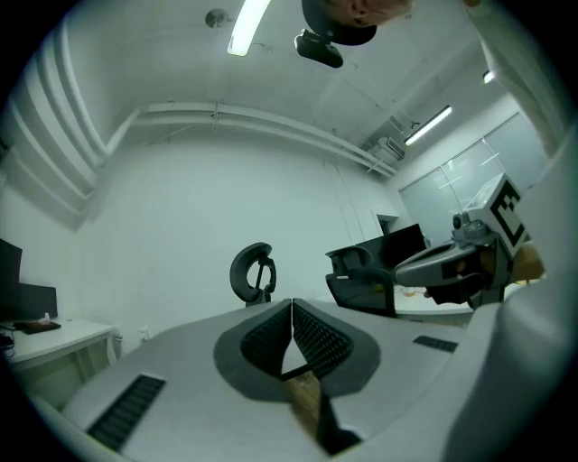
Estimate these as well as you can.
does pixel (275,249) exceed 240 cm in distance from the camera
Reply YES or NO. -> NO
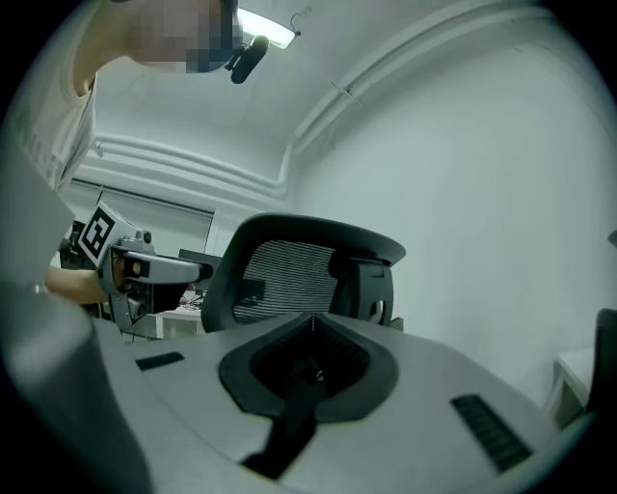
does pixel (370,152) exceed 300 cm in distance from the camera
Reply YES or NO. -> NO
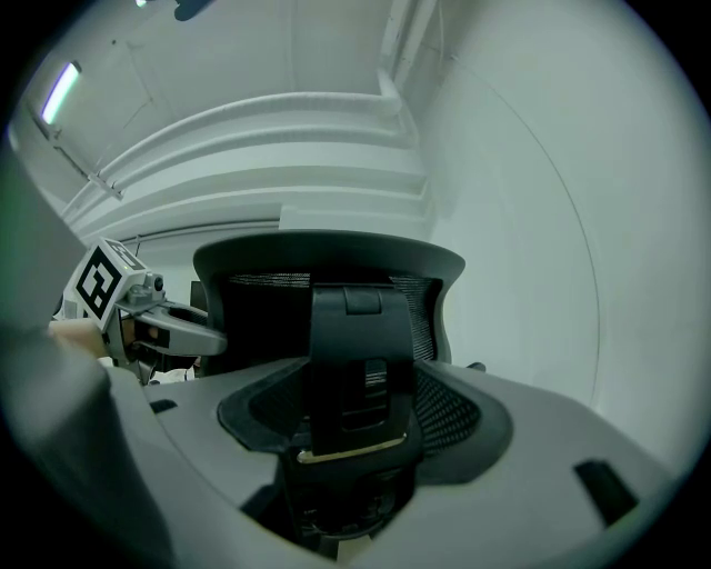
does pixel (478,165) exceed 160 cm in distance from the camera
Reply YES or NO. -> NO
